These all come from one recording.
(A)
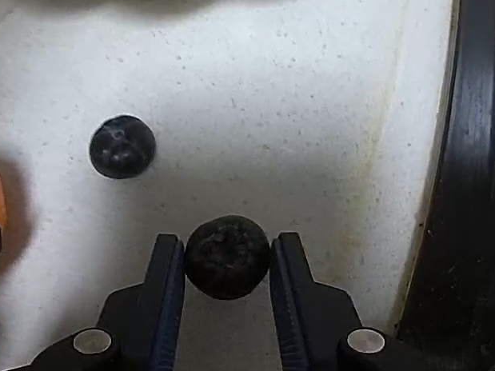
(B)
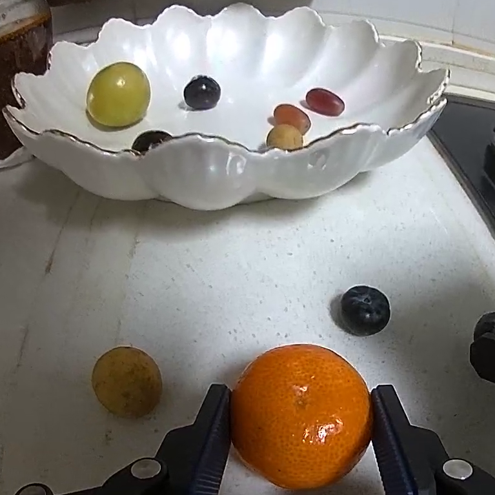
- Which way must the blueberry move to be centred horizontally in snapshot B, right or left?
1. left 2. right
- 1.
